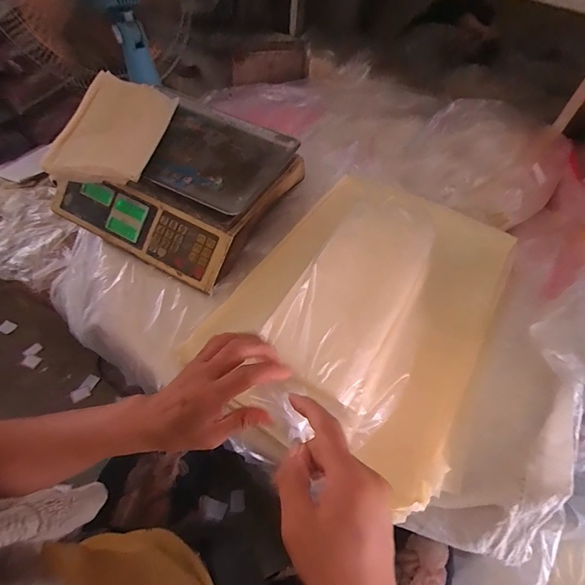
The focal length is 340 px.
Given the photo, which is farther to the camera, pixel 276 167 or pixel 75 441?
pixel 276 167

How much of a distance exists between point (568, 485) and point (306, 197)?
58.4 cm

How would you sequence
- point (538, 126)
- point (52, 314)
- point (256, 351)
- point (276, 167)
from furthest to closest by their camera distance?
point (52, 314) > point (538, 126) > point (276, 167) > point (256, 351)

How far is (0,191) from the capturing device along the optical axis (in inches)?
30.05

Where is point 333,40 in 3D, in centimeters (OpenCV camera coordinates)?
(12.6, -77.2, 104.9)

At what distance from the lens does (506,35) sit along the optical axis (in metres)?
1.13

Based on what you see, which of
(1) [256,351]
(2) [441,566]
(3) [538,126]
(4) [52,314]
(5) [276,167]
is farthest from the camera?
(4) [52,314]

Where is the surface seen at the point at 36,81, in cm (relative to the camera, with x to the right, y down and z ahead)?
(-102.7, -84.7, 137.5)

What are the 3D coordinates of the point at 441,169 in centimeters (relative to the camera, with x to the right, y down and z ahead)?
(29.1, -24.1, 67.1)

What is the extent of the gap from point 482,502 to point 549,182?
63.7 cm

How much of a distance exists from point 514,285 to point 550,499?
29.6 cm

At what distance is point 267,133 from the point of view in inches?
24.73

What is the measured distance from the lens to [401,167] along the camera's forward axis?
2.417 feet

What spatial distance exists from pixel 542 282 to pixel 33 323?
1.31 metres

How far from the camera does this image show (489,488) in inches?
15.21

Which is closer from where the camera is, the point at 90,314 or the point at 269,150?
the point at 90,314

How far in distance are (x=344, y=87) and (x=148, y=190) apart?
24.39 inches

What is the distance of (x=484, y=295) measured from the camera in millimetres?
519

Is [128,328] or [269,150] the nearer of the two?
[128,328]

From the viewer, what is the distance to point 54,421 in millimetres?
322

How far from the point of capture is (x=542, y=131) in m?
0.70

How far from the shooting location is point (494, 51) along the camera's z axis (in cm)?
123.3

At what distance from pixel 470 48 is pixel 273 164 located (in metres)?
1.29
